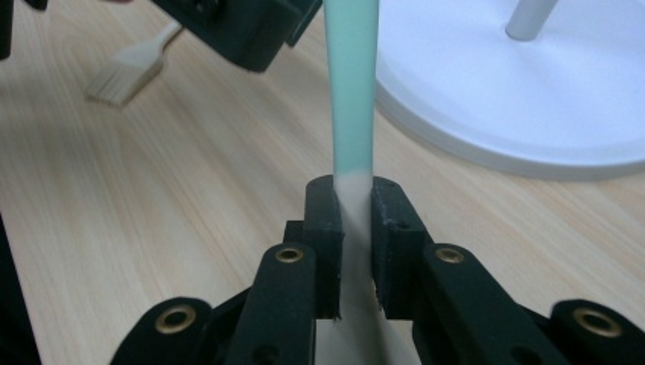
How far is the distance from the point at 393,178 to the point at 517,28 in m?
0.130

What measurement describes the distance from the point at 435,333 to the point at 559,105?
0.168 m

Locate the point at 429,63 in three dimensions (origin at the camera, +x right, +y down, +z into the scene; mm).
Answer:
(65, -72, 198)

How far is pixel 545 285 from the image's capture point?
138 mm

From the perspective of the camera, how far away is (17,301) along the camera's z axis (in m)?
0.151

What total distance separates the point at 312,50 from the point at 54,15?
0.214 meters

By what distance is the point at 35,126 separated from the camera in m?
0.198

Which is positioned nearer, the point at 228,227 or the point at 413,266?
the point at 413,266

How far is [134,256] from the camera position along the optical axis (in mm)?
152

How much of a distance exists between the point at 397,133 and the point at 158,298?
5.62 inches

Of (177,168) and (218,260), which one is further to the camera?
(177,168)

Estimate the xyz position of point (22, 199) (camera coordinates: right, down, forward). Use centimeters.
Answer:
(-15.6, 0.9, 17.1)

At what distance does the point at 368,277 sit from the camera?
3.43 inches

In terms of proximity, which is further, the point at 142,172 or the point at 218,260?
the point at 142,172

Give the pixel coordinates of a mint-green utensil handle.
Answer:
(350, 92)

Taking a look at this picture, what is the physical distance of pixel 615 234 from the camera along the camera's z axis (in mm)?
148

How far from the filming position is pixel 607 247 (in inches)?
5.71

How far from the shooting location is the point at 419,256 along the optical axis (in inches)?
2.83
